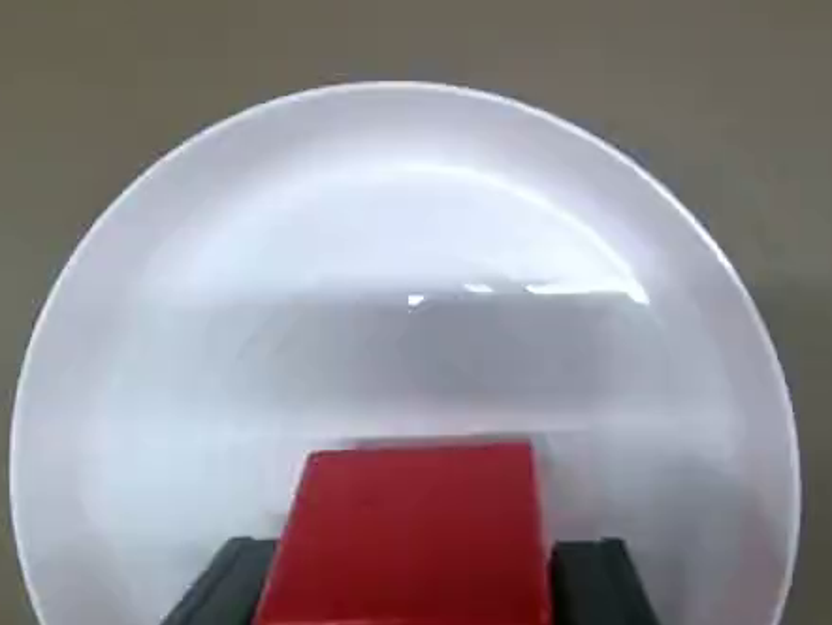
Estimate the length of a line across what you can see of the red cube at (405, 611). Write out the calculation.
Physical size ≈ 4.6 cm
Edge pixels: (256, 611), (550, 611)
Apparent size = 550 - 256 = 294 px
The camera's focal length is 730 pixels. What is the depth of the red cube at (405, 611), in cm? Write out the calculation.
Distance from the camera = focal length × physical size / apparent size = 730 × 4.6 / 294 = 11.4 cm
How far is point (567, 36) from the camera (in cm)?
17.8
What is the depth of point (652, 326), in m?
0.168
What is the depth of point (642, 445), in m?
0.171
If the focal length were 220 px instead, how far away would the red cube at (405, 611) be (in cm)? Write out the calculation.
Distance from the camera = focal length × physical size / apparent size = 220 × 4.6 / 294 = 3.4 cm
